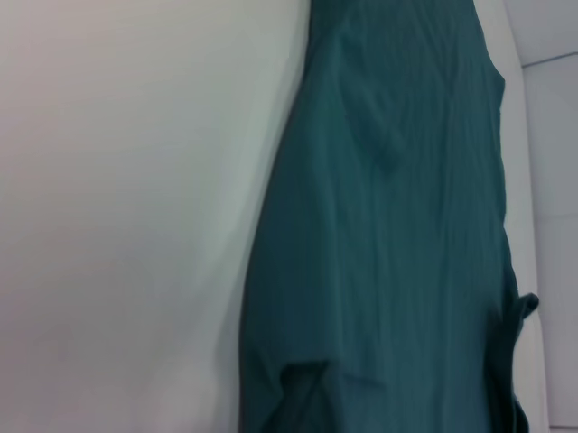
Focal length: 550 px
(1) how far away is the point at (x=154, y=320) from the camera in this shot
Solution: approximately 16.1 centimeters
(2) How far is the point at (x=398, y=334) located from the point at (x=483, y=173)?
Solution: approximately 38.6 centimeters
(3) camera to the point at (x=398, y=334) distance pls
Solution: approximately 32.9 centimeters
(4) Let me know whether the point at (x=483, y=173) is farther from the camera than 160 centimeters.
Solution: no
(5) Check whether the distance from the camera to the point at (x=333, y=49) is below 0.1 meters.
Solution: no
